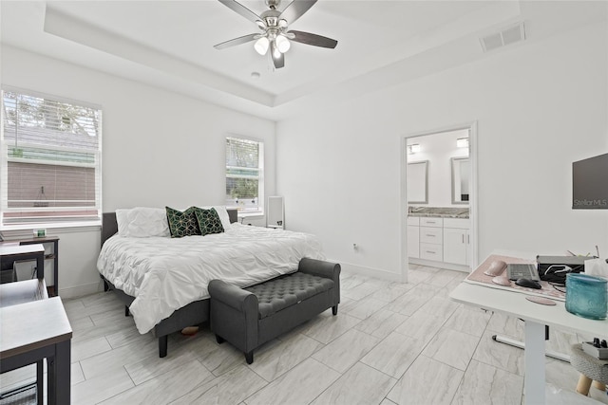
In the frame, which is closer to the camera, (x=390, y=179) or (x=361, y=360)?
(x=361, y=360)

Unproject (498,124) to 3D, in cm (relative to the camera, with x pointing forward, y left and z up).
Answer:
(311, -224, 90)

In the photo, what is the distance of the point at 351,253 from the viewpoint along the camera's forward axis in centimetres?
449

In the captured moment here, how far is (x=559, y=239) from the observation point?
2762 mm

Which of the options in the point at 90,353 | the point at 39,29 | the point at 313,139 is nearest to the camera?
the point at 90,353

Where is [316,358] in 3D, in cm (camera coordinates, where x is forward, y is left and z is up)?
(207, -10, -121)

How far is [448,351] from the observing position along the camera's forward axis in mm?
2174

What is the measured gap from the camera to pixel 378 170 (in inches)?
162

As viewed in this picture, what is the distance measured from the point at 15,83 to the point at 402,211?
16.1ft

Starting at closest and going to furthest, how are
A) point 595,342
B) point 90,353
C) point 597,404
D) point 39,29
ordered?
point 597,404 → point 595,342 → point 90,353 → point 39,29

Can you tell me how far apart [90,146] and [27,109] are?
26.3 inches

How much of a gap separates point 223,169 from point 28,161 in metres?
2.46

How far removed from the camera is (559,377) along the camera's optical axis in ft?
5.99

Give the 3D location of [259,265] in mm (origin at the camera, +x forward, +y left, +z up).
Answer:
(2689, 441, -626)

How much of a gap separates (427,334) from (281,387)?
56.8 inches

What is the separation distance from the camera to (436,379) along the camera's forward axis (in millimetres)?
1841

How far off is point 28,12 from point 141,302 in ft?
9.25

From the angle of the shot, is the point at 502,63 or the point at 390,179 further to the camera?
the point at 390,179

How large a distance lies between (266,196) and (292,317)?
3.56 metres

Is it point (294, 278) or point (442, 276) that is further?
point (442, 276)

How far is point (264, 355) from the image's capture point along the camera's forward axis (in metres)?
2.12

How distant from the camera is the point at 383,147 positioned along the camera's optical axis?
4074 millimetres

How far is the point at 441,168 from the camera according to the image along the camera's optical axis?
17.0ft
